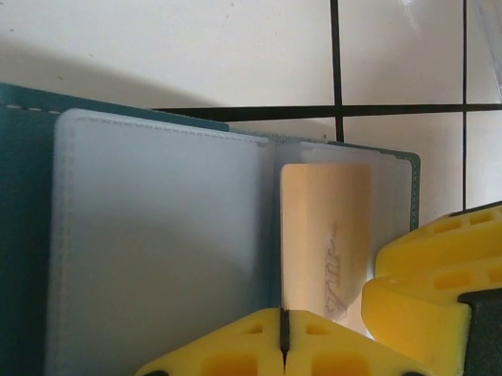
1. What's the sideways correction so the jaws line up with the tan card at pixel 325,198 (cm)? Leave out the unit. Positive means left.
-1.2
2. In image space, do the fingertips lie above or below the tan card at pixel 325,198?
below
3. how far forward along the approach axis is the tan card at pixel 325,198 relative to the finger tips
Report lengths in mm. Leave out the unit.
30
